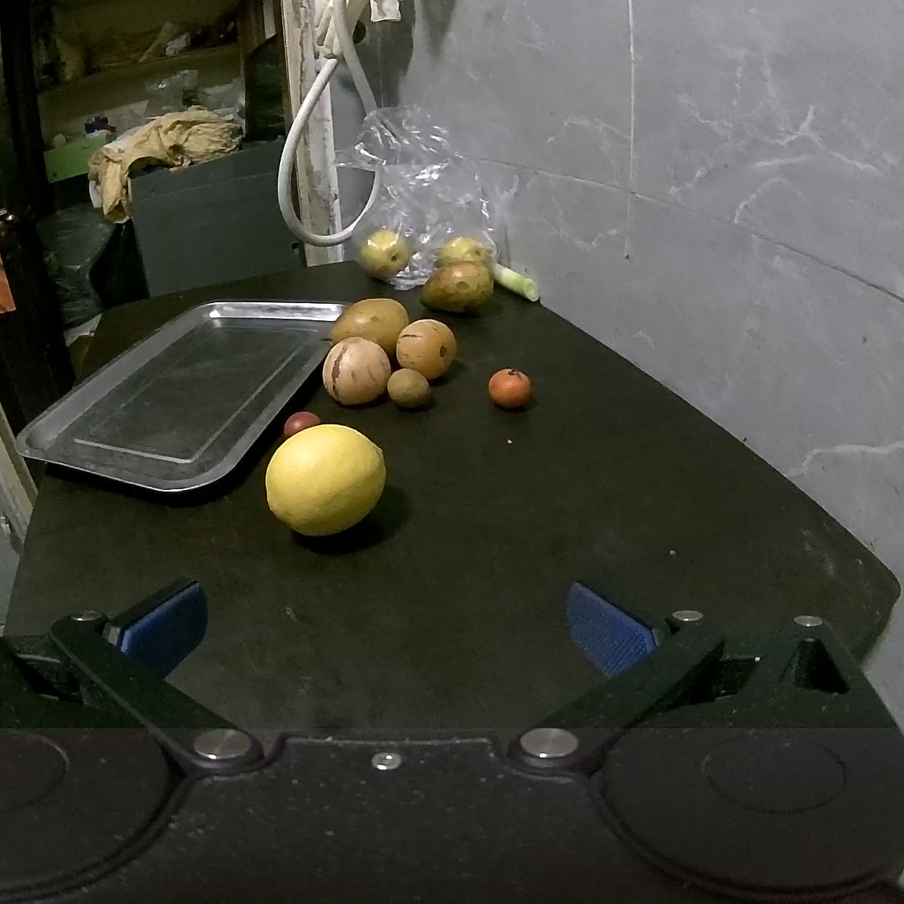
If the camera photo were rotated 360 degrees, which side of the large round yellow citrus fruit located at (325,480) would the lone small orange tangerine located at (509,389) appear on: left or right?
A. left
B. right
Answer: B
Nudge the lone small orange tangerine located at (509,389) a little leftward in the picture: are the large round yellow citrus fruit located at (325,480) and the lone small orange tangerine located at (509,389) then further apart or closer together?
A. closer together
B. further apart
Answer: A
